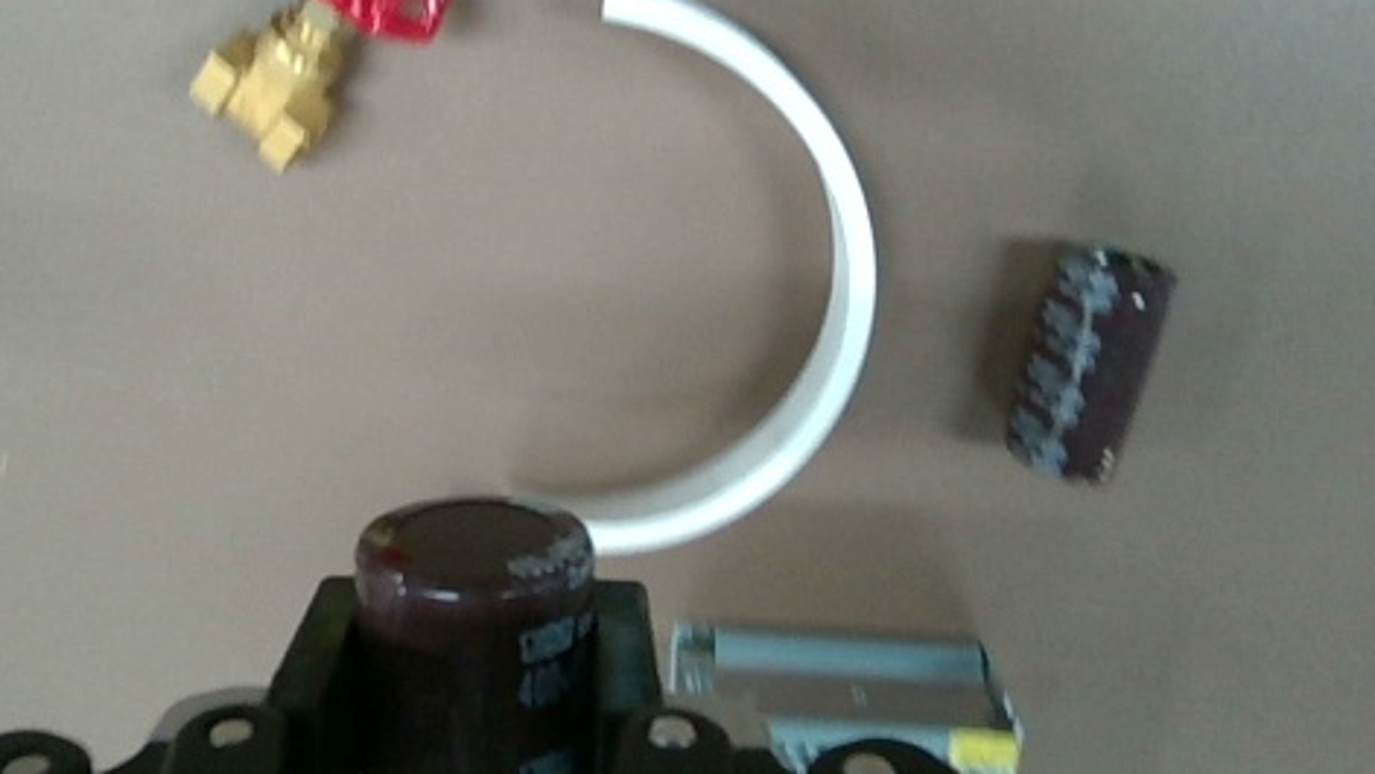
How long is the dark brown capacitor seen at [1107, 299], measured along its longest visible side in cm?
Probably 6.3 cm.
